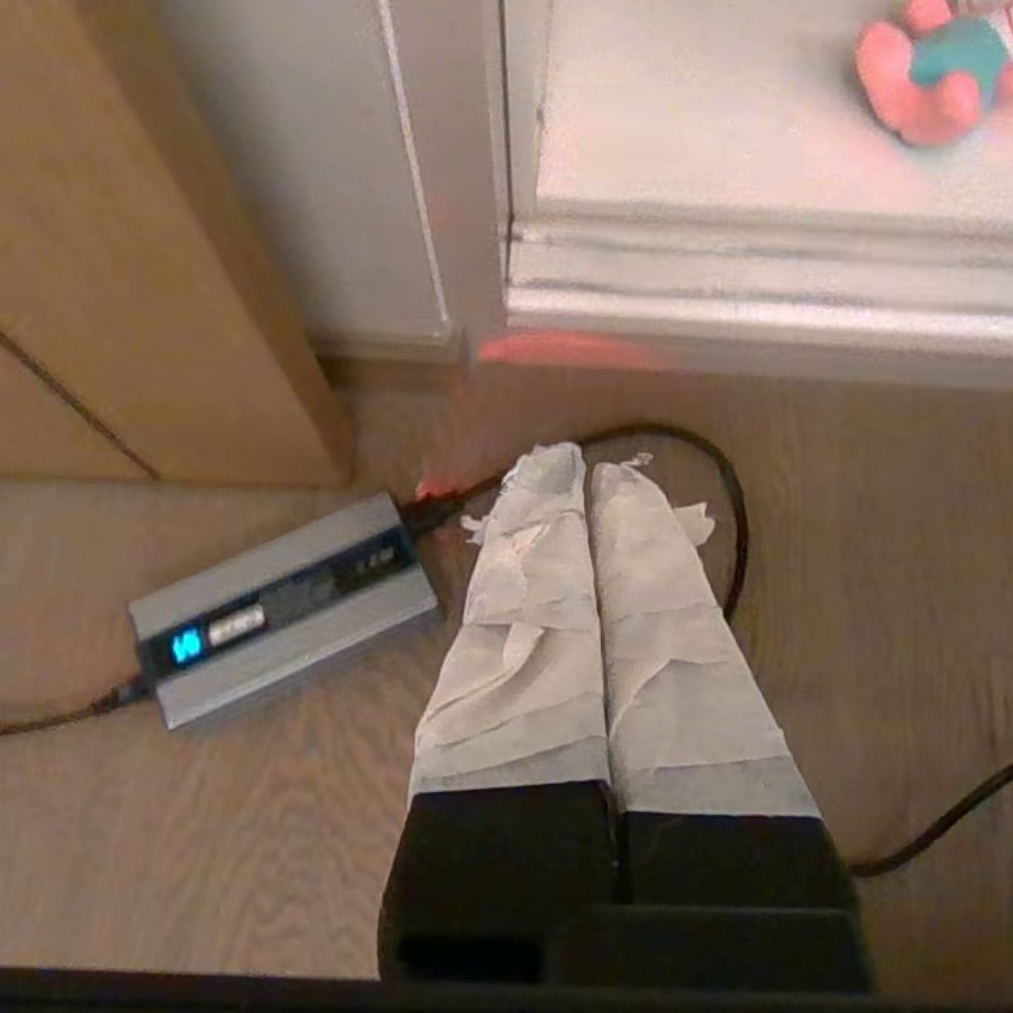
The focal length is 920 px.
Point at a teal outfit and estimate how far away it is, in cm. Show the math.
Pixel: (960, 47)
Edge pixels: (917, 41), (1002, 69)
Span in pixels = √((1002 - 917)² + (69 - 41)²) = 89 px
Real span ≈ 6.5 cm
Distance from the camera = focal length · real span / span in pixels = 920 · 6.5 / 89 = 67.2 cm
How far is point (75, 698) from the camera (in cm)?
70.8
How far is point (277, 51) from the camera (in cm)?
46.1
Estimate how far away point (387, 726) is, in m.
0.689
